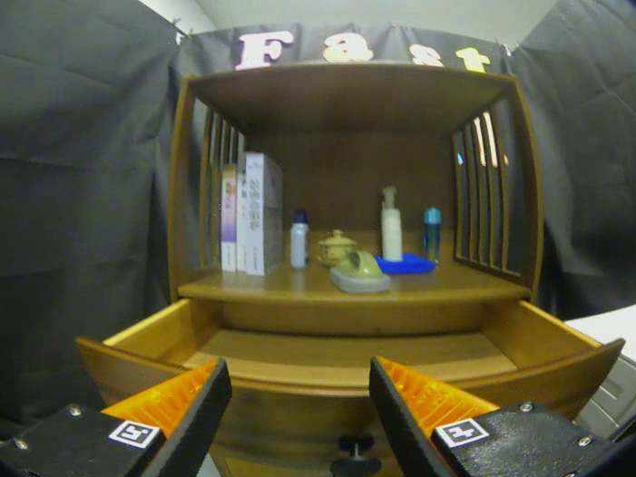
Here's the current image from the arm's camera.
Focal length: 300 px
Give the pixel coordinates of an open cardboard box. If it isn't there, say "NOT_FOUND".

NOT_FOUND

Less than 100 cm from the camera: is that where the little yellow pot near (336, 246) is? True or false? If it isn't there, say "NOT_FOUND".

True

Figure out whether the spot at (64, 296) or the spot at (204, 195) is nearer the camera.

The spot at (204, 195)

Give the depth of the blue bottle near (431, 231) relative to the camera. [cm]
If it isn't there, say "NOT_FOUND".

Around 60.7 cm

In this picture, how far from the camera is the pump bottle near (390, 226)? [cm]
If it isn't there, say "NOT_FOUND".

Around 62.6 cm

